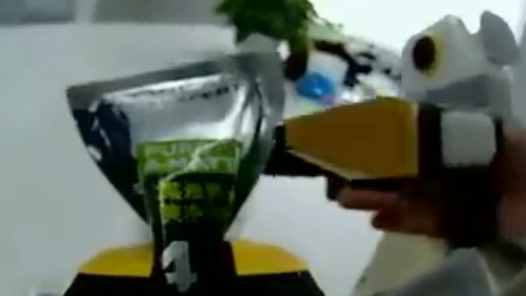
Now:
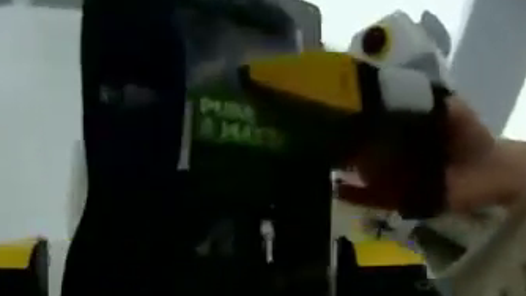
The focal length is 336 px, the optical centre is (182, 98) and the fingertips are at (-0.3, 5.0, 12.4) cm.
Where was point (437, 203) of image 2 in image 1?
[490, 234]
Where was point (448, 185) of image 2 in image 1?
[501, 217]
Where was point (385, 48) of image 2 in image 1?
[434, 63]
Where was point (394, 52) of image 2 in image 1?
[444, 69]
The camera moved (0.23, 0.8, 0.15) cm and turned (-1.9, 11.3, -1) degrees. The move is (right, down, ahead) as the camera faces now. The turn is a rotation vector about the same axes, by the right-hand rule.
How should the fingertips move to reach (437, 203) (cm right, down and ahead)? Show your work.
In image 1: (490, 234)
Lens distortion: too large to triangulate
Estimated depth ≈ 17.2 cm
Right of the camera ≈ 17.4 cm
Down from the camera ≈ 7.2 cm
Offset = (right, down, depth) − fingertips = (17.4, 7.2, 17.2) − (-0.3, 5.0, 12.4) = (17.7, 2.2, 4.8) cm
Between the fingers? no
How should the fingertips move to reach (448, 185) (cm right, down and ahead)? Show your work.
In image 1: (501, 217)
Lens distortion: too large to triangulate
Estimated depth ≈ 16.8 cm
Right of the camera ≈ 18.0 cm
Down from the camera ≈ 5.8 cm
Offset = (right, down, depth) − fingertips = (18.0, 5.8, 16.8) − (-0.3, 5.0, 12.4) = (18.3, 0.8, 4.4) cm
Between the fingers? no
